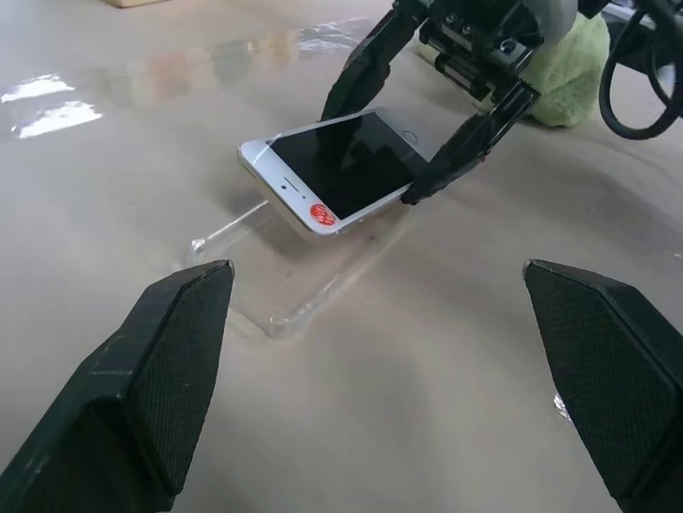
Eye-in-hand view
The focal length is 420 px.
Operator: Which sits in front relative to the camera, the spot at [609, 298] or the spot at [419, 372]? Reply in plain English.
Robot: Weighing the spot at [609, 298] against the spot at [419, 372] for camera distance, the nearer is the spot at [609, 298].
